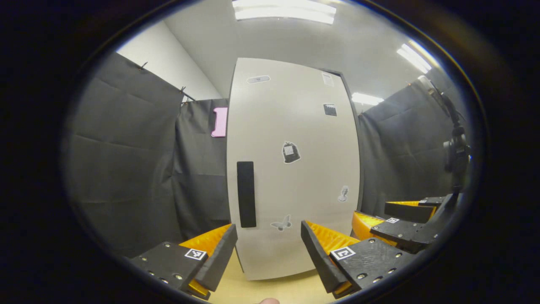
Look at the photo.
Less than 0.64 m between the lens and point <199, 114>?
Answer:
No.
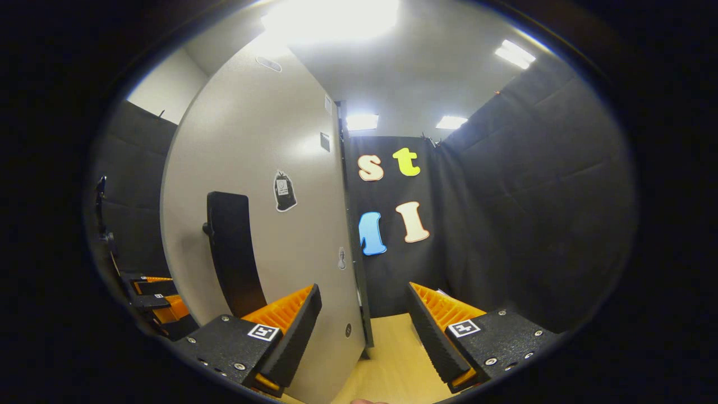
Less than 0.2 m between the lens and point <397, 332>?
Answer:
No.
